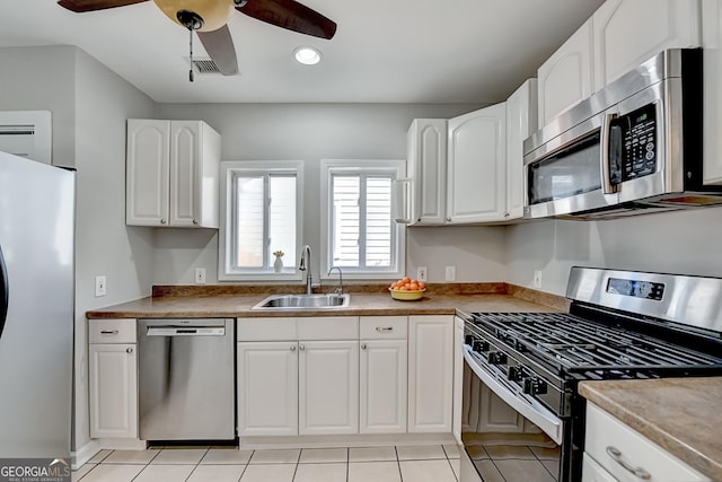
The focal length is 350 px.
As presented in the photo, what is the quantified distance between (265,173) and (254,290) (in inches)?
36.7

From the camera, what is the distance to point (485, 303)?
2324 millimetres

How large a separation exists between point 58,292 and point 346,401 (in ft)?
5.35

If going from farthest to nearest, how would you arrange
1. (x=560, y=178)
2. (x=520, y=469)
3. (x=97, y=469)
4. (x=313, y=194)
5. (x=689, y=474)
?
(x=313, y=194) → (x=97, y=469) → (x=560, y=178) → (x=520, y=469) → (x=689, y=474)

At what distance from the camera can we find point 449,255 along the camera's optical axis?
9.17ft

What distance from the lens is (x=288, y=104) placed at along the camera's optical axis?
2764 mm

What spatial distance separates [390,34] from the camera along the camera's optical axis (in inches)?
73.1

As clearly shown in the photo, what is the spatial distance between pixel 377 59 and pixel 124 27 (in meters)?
1.35

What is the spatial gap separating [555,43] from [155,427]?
3.17 metres

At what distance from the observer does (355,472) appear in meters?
1.95

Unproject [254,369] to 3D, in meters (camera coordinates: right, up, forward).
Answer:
(-0.64, -0.77, 2.11)

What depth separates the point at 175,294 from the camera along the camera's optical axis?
2717mm

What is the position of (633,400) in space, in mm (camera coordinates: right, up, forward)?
(651, -380, 841)

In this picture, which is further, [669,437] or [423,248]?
[423,248]

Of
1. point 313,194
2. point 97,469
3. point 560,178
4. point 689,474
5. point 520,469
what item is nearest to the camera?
point 689,474

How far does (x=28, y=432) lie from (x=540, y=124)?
2.78 metres

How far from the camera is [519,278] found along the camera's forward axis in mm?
2572

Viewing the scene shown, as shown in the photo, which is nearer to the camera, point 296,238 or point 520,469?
point 520,469

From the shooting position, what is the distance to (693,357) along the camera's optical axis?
3.62ft

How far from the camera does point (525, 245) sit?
250 cm

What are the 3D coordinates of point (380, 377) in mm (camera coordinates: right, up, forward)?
(121, -834, 2148)

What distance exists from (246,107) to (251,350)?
184 cm

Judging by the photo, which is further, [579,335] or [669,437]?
[579,335]
